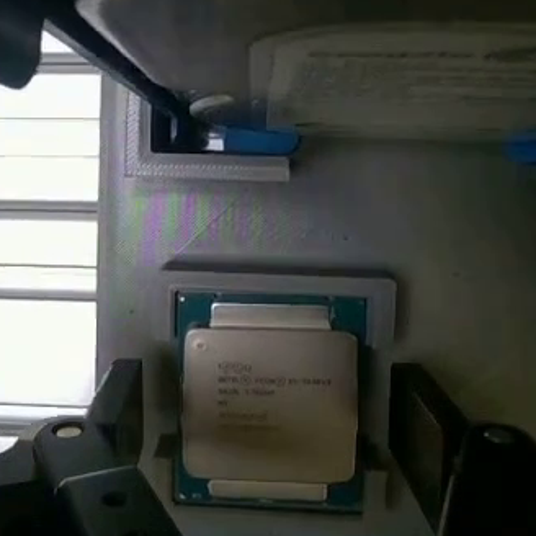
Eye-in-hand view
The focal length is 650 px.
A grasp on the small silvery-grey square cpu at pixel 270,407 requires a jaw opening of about 4 centimeters.
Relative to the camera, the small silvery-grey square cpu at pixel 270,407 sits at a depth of 15 centimeters.
